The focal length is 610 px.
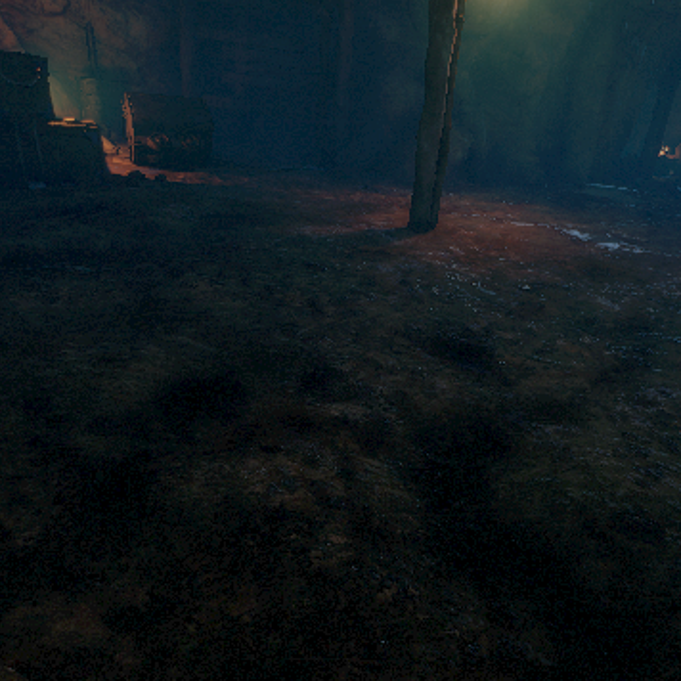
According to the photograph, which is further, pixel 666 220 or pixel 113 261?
pixel 666 220

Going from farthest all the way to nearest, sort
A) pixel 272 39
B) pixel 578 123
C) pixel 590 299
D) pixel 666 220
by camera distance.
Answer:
1. pixel 578 123
2. pixel 272 39
3. pixel 666 220
4. pixel 590 299

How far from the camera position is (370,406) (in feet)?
14.3

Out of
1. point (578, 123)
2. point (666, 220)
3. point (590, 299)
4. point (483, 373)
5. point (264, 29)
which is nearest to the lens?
point (483, 373)

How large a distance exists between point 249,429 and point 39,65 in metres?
9.03

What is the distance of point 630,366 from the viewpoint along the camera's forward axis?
18.0ft

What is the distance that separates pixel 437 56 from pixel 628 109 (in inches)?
515

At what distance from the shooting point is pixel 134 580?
2599mm

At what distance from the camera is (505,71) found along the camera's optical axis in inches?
648

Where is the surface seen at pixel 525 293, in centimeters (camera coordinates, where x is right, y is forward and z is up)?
(224, 723, 54)

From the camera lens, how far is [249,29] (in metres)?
16.4

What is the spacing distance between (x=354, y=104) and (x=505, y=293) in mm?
10383

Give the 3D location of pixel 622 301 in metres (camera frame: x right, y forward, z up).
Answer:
(3.50, 7.31, 0.47)

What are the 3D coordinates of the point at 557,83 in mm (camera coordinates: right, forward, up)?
(6254, 17762, 7188)

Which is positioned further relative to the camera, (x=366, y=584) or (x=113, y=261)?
(x=113, y=261)

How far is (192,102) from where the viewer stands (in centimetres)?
1326

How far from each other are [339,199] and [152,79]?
22.8 ft

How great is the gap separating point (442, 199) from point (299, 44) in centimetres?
509

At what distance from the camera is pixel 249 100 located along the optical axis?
1532cm

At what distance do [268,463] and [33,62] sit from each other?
9455 millimetres

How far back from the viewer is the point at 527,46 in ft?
51.5

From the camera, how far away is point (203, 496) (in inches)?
123

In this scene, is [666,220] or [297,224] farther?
[666,220]
